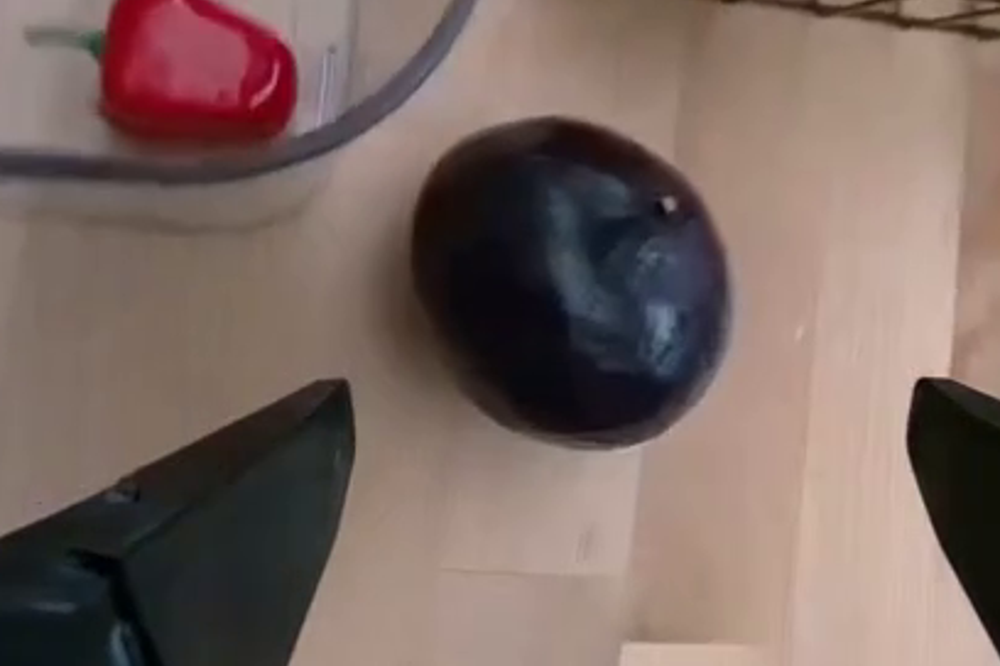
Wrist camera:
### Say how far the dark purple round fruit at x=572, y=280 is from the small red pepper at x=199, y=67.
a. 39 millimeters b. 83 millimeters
b.

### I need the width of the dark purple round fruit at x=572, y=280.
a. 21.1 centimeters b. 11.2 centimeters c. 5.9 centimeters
c.

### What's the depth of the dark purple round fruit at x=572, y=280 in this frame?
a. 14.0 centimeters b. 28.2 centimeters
a.

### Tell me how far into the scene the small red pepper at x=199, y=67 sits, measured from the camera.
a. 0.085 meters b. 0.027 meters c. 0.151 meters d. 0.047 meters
c.

